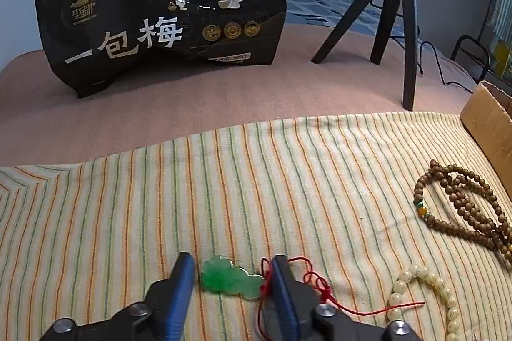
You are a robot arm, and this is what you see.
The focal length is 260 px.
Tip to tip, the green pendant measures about 3 centimetres.
